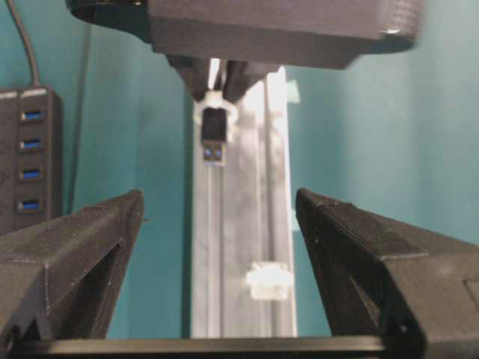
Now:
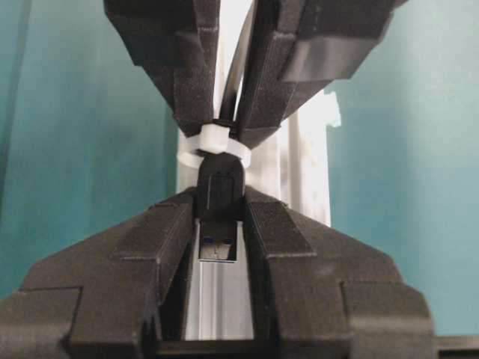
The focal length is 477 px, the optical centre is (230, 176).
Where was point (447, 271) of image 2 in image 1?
[363, 197]
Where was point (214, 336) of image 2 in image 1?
[216, 231]
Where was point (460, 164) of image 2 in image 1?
[374, 131]
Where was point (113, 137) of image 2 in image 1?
[149, 114]
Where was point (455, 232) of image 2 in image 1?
[369, 173]
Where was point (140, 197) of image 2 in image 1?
[168, 152]
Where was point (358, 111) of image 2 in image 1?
[309, 97]
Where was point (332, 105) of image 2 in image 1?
[293, 93]
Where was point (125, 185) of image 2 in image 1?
[158, 145]
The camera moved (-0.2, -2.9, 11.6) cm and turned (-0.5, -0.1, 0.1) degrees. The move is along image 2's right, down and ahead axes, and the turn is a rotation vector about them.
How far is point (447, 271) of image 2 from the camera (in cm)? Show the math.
In image 1: (363, 197)
Lens distortion: small
With the camera's turn undone = (363, 197) rotated by (0.5, 0.1, -0.1) degrees = (364, 193)
Parallax in x = 364 − 447 = -83 px
Pixels from centre = 364 − 230 = 134 px
Depth = (focal length × move right − pixels from centre × move ahead) ÷ parallax = (477 × (-0.2) − 134 × 11.6) ÷ (-83) = (-95.4 − 1554.4) ÷ (-83) = -1649.8 ÷ (-83) = 19.9 cm
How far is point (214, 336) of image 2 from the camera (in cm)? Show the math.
In image 1: (216, 231)
Lens distortion: small
With the camera's turn undone = (216, 231) rotated by (0.5, 0.1, -0.1) degrees = (217, 227)
Parallax in y = 227 − 336 = -109 px
Pixels from centre = 227 − 176 = 51 px
Depth = (focal length × move down − pixels from centre × move ahead) ÷ parallax = (477 × (-2.9) − 51 × 11.6) ÷ (-109) = (-1383.3 − 591.6) ÷ (-109) = -1974.9 ÷ (-109) = 18.1 cm
